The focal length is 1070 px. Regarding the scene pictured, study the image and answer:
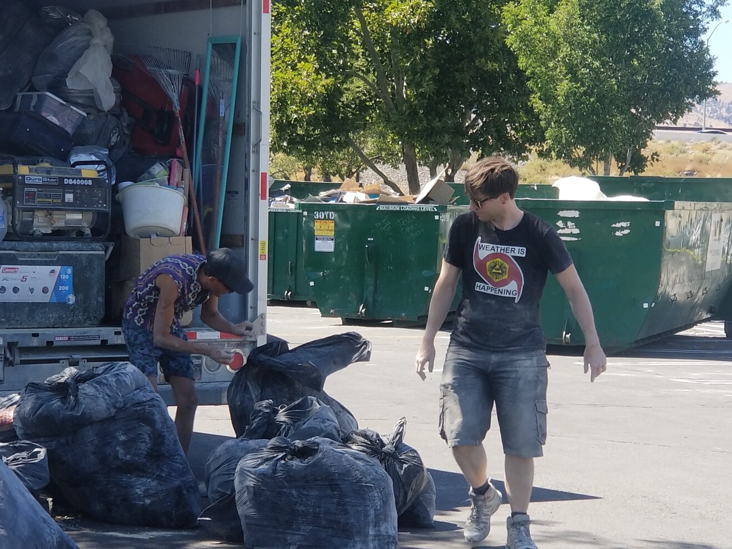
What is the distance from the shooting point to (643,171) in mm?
21345

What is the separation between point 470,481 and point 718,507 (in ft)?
5.53

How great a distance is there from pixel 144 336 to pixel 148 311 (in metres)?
0.13

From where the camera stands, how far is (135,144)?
7031mm

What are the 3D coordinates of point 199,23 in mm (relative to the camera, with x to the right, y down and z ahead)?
(-1020, -1541, 6569)

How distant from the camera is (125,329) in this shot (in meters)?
5.46

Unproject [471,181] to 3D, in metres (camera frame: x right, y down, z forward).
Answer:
(0.45, -0.40, 4.56)

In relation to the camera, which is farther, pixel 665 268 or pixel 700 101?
pixel 700 101

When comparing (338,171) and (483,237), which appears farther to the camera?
(338,171)

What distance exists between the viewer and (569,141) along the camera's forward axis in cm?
1913

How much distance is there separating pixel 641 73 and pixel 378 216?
21.2 ft

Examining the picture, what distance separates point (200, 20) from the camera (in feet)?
21.5

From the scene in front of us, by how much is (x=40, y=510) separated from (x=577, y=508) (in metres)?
2.83

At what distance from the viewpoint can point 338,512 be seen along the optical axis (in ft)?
13.9

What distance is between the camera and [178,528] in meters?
4.85

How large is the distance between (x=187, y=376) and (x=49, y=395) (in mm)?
842

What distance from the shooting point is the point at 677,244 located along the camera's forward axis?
1220cm

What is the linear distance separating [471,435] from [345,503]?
679 millimetres

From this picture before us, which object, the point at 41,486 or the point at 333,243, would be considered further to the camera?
the point at 333,243

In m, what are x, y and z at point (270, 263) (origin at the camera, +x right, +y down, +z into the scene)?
(-1.50, -0.17, 16.89)

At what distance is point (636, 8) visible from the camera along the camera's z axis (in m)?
17.9

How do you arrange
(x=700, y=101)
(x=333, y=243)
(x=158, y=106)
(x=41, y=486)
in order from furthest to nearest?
(x=700, y=101) > (x=333, y=243) > (x=158, y=106) > (x=41, y=486)

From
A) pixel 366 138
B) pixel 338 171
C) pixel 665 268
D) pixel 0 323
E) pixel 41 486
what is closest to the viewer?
pixel 41 486
